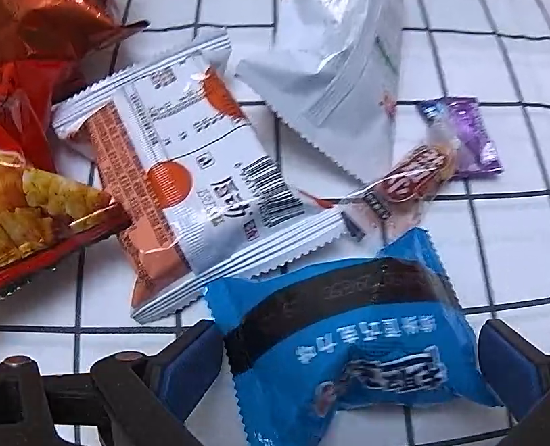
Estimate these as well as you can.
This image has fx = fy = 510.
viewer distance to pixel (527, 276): 16.4 centimeters
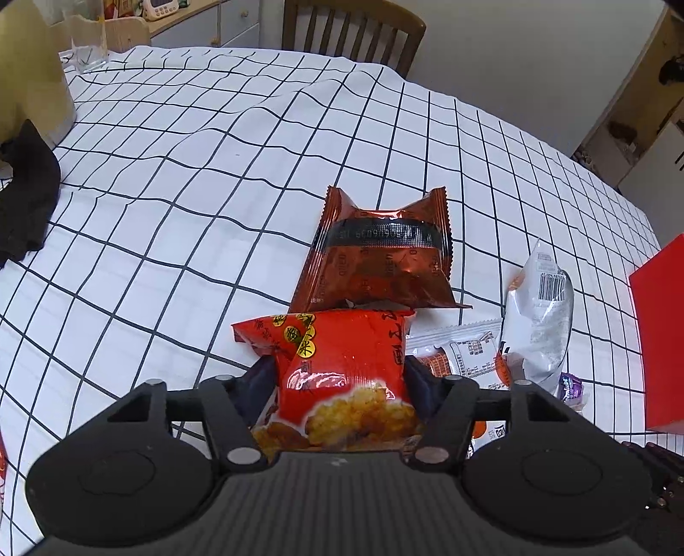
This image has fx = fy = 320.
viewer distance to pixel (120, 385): 13.8 centimeters
